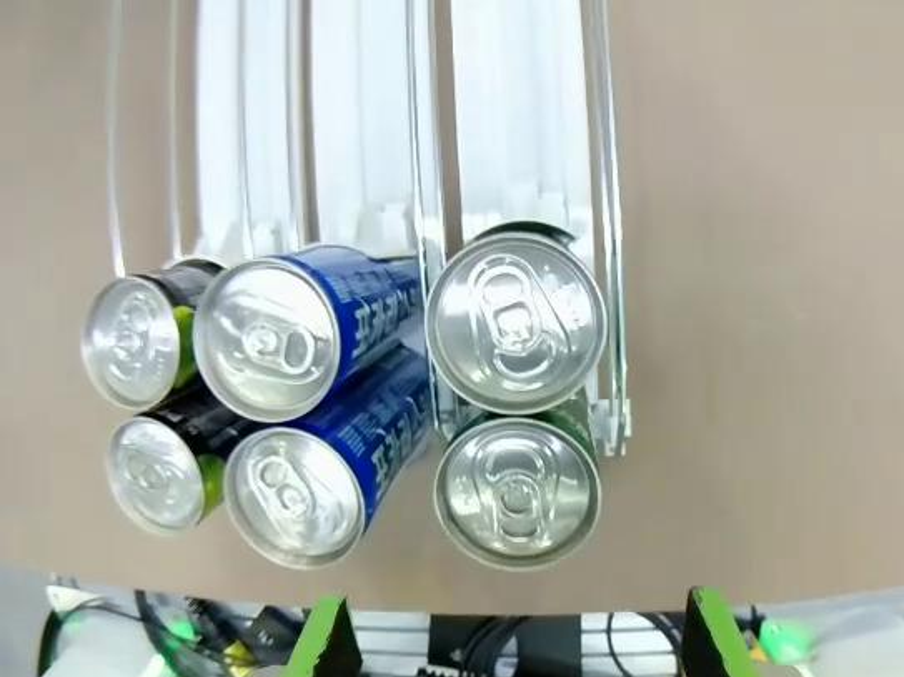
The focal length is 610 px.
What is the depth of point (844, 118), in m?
0.272
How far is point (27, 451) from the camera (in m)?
0.353
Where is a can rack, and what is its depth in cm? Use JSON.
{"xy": [430, 79], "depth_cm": 26.9}
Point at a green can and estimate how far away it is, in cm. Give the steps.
Position in the image: (520, 489)
Edges: (435, 503), (599, 474)
Apparent size = √((599 - 435)² + (503 - 474)²) = 167 px
Actual size ≈ 5.2 cm
Depth = focal length · actual size / apparent size = 610 · 5.2 / 167 = 19.0 cm
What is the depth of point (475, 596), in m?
0.363
